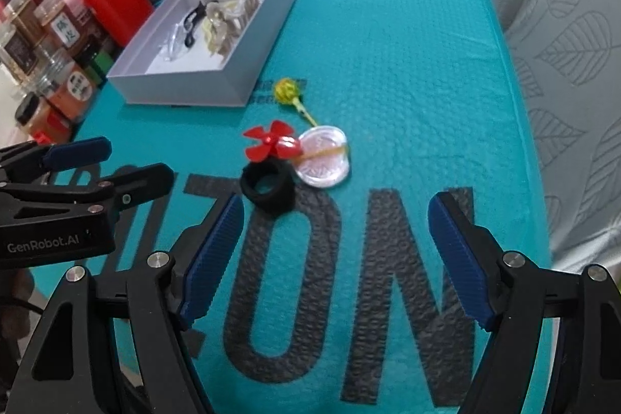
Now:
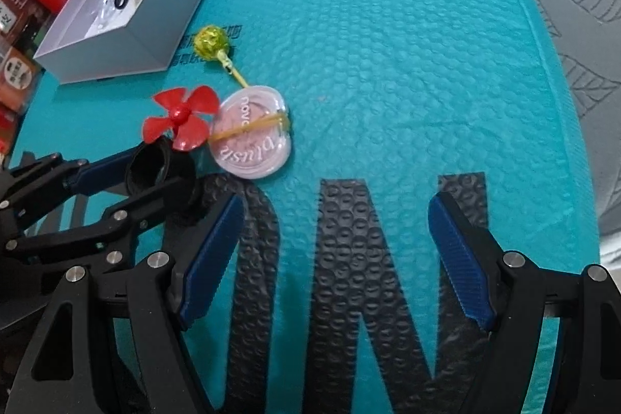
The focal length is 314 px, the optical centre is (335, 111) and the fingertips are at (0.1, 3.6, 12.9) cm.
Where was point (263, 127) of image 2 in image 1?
[332, 153]
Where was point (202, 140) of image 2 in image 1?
[287, 160]
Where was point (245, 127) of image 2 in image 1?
[319, 153]
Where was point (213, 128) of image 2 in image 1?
[295, 153]
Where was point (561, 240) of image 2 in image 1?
[522, 230]
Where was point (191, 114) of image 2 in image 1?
[277, 142]
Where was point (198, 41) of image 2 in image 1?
[279, 90]
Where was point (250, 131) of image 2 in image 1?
[323, 155]
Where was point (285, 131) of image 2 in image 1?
[346, 157]
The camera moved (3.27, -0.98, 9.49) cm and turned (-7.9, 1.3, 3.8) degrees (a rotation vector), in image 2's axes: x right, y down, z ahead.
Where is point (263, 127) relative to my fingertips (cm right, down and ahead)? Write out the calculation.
Match in image 1: (332, 153)
Lens distortion: small
Without the rotation = (332, 153) rotated by (7.9, -1.3, -3.8) degrees = (326, 110)
Shift in x = 326 - 263 = 63 px
Pixels from centre = 326 - 335 = -9 px
Depth = (focal length * move right - pixels from centre * move ahead) / shift = (314 * 3.27 - (-9) * 9.49) / 63 = (1026.78 - (-85.41)) / 63 = 1112.19 / 63 = 17.7 cm
Right of the camera = (x - centre x) * depth / focal length = (263 - 335) * 17.7 / 314 = -4.1 cm
Down from the camera = (y - centre y) * depth / focal length = (127 - 111) * 17.7 / 314 = 0.9 cm
From the fingertips = (right, down, depth) - fingertips = (-4.1, 0.9, 17.7) - (0.1, 3.6, 12.9) = (-4.2, -2.7, 4.8) cm
Between the fingers? no
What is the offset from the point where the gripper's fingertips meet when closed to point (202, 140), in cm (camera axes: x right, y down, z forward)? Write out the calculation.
Match in image 1: (287, 160)
Lens distortion: too large to triangulate
Estimated depth ~ 16.4 cm
Right of the camera ~ -7.4 cm
Down from the camera ~ 1.6 cm
From the fingertips = (right, down, depth) - fingertips = (-7.4, 1.6, 16.4) - (0.1, 3.6, 12.9) = (-7.5, -2.0, 3.5) cm
Between the fingers? no
